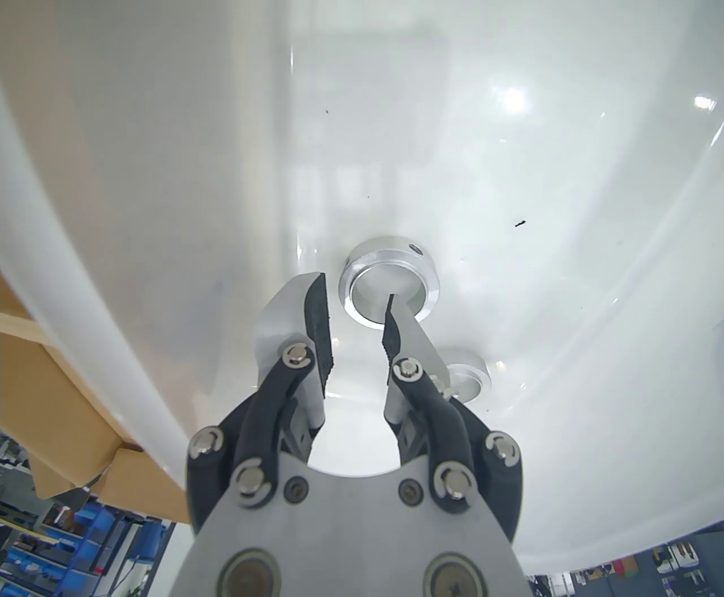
Q1. camera to pixel 283,427 distance pls
A1. Approximately 7.3 cm

Q2. So how far is pixel 362,191 from pixel 283,427?
A2. Approximately 9.7 cm

Q3. Please estimate how far pixel 611,87 lies from pixel 472,278.
A3. Approximately 9.0 cm

Q4. Depth check: which is nearer the camera, pixel 319,236 or pixel 301,378?
A4. Pixel 301,378

